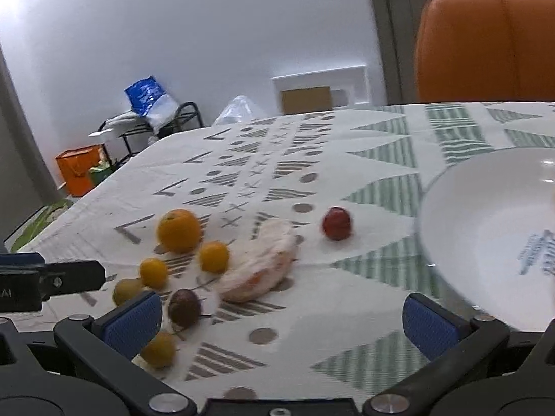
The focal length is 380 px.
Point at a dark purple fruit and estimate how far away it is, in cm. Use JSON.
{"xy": [185, 305], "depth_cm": 23.8}
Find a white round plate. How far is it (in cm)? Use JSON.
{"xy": [472, 225], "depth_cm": 24.5}
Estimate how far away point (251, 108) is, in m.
1.742
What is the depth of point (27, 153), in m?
2.307
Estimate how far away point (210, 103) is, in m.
1.953
